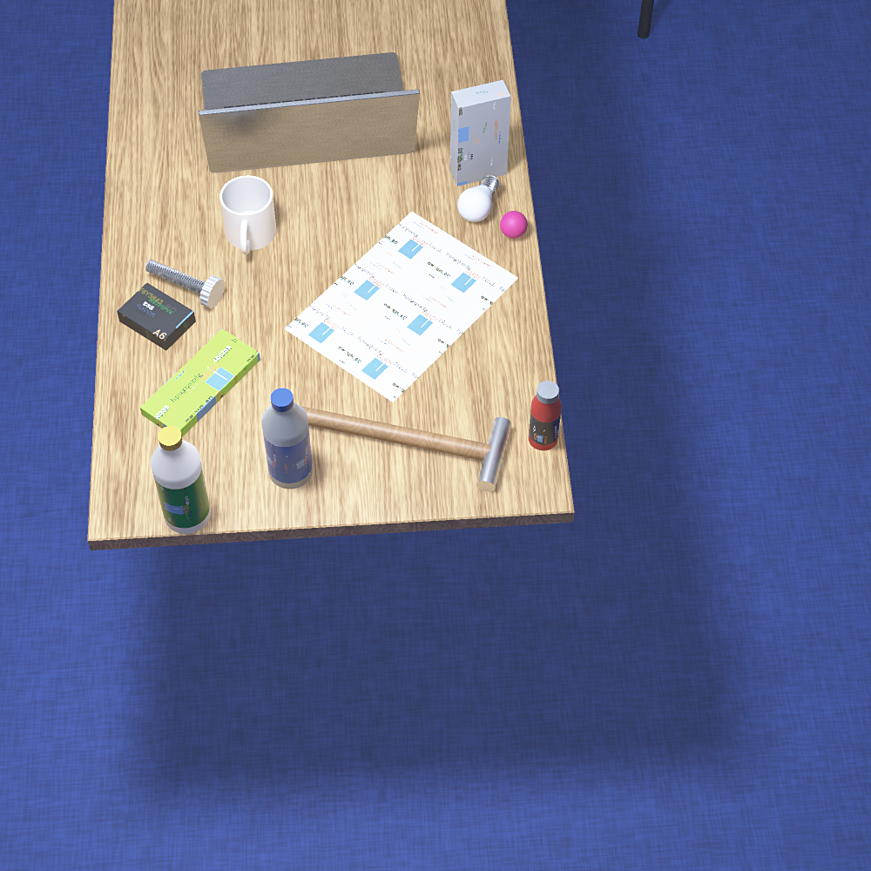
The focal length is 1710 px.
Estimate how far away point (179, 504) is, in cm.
227.6
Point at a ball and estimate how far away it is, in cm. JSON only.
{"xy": [513, 224], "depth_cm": 260.0}
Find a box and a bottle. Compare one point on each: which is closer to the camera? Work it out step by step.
Box: pixel (479, 131), depth ≈ 260.6 cm
Bottle: pixel (179, 482), depth ≈ 223.2 cm
Compare the depths: 223.2 < 260.6
Closer to the camera: bottle
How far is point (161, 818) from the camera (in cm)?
296.3
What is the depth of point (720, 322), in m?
3.569
